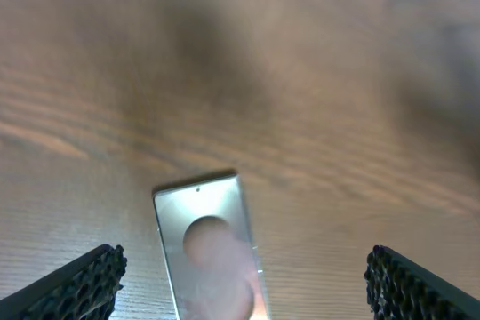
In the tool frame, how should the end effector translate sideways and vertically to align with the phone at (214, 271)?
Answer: 3 cm to the left / 12 cm down
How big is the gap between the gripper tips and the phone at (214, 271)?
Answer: 17 cm
